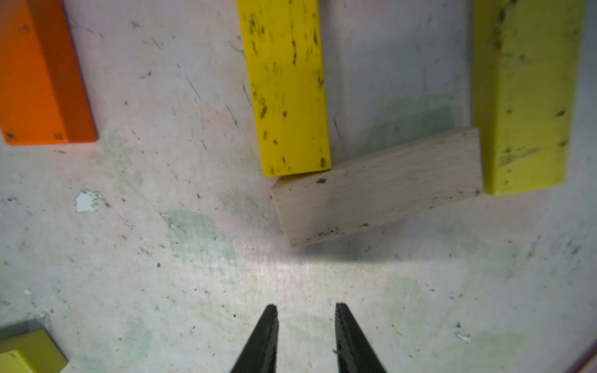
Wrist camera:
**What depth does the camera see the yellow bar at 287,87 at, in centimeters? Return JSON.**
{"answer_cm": 8.3}

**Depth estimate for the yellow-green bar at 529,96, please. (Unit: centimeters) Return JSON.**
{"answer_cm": 8.2}

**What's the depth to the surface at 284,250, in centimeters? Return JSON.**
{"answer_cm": 11.6}

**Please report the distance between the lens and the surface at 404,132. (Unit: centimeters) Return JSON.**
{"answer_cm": 9.9}

